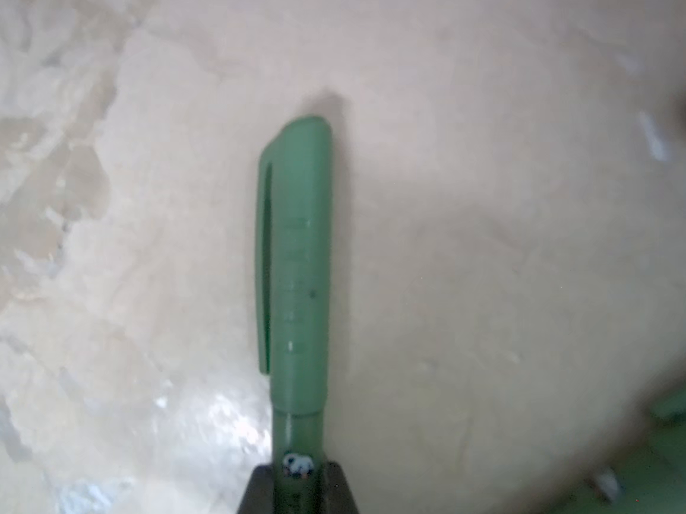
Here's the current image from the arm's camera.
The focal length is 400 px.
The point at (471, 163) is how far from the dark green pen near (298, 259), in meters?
0.041 meters.
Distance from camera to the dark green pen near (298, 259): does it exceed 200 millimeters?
No.
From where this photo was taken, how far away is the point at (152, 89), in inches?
3.7 inches.
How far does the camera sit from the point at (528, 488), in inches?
3.7 inches.
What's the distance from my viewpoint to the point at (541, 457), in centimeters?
9.2 centimeters.
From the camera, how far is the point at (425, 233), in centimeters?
9.1 centimeters.
